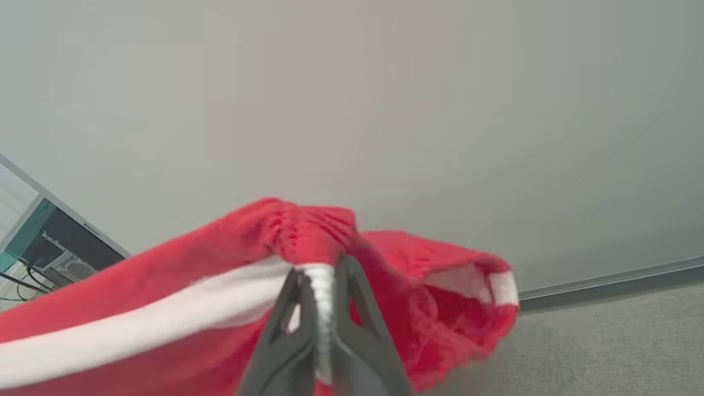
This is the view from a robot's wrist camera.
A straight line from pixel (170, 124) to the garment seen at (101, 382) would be 45.3 cm long.
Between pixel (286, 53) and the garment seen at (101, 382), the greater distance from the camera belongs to pixel (286, 53).
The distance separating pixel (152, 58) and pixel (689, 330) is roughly 51.9 cm.
